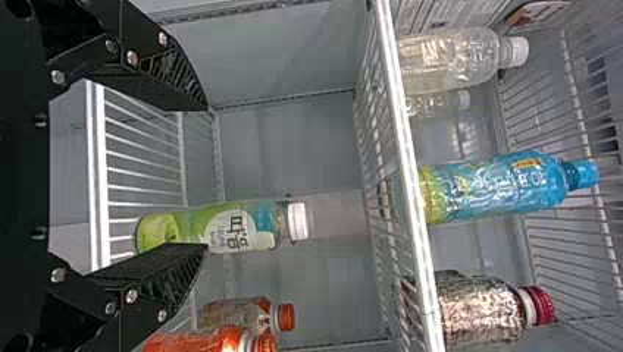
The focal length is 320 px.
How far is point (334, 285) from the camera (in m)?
0.602
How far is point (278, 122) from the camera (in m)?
0.640
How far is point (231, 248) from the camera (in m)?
0.328
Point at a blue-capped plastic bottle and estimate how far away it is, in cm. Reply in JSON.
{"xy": [516, 184], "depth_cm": 31.2}
